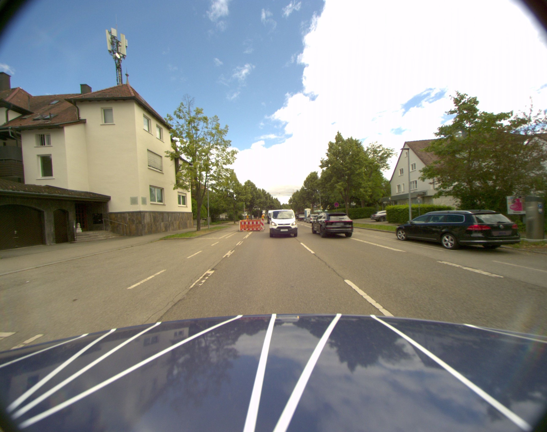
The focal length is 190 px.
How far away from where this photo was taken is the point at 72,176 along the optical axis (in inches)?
550

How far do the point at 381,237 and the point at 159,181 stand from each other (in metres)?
19.2

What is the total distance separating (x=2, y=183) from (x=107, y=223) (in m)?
5.58

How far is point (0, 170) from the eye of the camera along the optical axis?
13015 mm

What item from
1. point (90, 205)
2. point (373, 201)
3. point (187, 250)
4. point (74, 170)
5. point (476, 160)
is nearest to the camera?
point (187, 250)

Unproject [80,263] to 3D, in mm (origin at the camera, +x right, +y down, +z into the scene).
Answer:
(-7691, 1798, 7605)

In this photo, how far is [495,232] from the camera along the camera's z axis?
21.2 ft

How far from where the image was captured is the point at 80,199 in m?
12.9

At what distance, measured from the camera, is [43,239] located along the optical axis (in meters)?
12.2

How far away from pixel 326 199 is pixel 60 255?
48.1 metres

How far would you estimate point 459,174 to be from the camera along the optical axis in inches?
517

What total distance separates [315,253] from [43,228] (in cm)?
1695

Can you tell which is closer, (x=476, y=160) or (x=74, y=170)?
(x=476, y=160)

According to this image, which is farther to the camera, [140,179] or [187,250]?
[140,179]

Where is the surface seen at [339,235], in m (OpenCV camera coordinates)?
(3.54, 0.93, 10.49)

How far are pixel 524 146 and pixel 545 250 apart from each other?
730 cm

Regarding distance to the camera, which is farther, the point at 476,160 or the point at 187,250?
the point at 476,160

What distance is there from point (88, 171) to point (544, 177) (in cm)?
2788

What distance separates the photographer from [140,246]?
38.0 ft

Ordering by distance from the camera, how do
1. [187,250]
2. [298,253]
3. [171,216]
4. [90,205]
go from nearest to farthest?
[298,253], [187,250], [90,205], [171,216]

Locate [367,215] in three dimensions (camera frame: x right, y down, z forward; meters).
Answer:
(17.31, -0.47, 35.65)

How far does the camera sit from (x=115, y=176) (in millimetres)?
15176

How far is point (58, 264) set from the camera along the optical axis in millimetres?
7325
